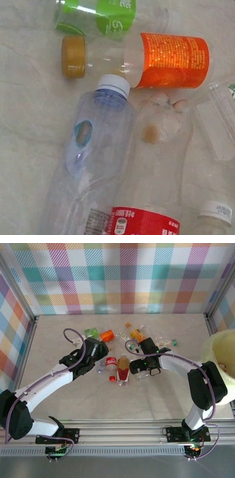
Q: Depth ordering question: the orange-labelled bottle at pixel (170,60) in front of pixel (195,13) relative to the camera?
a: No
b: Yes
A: b
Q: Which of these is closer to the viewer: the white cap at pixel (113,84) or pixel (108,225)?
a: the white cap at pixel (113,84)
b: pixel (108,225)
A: b
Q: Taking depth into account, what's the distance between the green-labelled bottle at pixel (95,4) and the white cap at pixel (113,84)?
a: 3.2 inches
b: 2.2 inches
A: a
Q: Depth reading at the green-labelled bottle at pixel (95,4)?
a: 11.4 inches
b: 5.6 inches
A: a
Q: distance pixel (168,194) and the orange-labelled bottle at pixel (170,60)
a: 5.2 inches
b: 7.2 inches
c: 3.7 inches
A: a
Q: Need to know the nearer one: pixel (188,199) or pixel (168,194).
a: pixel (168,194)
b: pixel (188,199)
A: a
